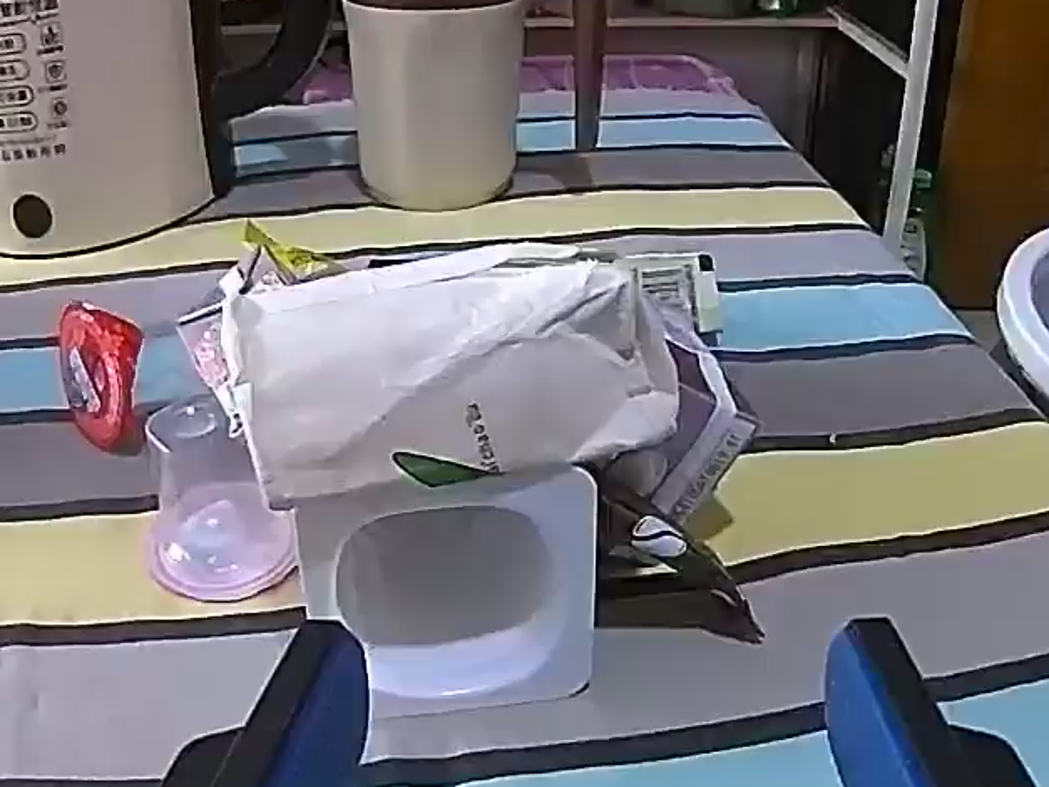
Suppose the image is mirrored so that its left and right trade places. Is the kettle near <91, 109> then on the right or left side?
=> Right
If your backpack had only a little room left, which would be harder to squeeze in: the kettle or the white paper bag near <509, 352>?
=> The kettle
With a single light equally far from each, which of the kettle or the white paper bag near <509, 352> would shade a bigger patch of the surface behind it?
=> The kettle
Suppose the picture is shown in a mirror. Does the kettle then appear on the right?
=> Yes
